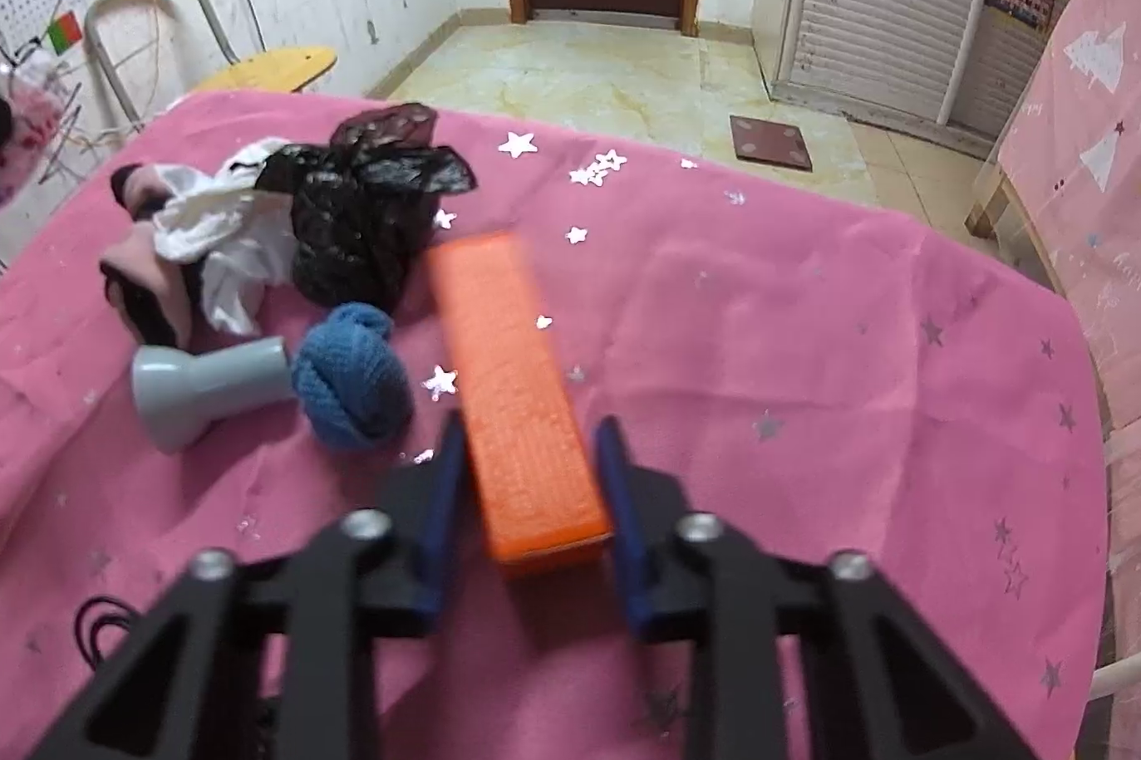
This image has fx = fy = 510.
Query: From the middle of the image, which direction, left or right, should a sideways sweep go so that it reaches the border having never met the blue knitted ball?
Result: right
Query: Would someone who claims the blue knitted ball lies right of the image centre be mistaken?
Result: yes
